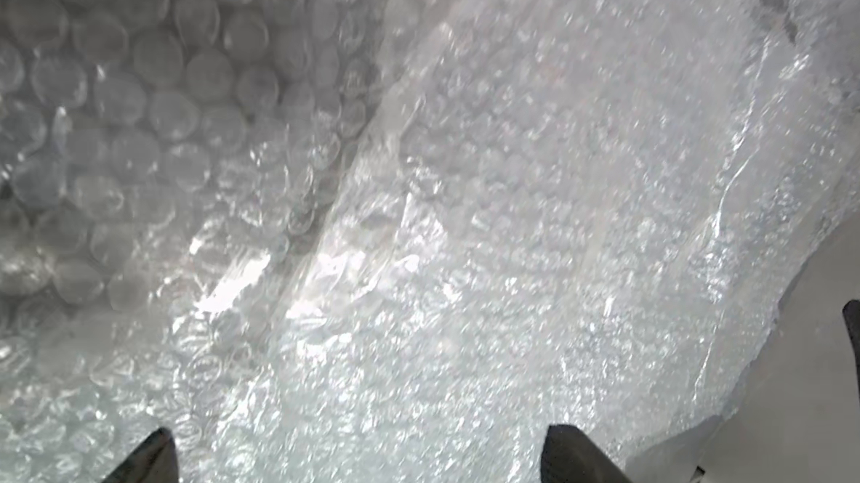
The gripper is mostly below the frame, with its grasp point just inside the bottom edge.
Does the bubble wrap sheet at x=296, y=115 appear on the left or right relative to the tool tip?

Going by the photo, left.

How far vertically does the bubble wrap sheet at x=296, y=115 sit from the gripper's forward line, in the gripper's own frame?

5.1 centimetres up.

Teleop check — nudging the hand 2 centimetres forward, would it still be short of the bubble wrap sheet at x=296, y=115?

yep

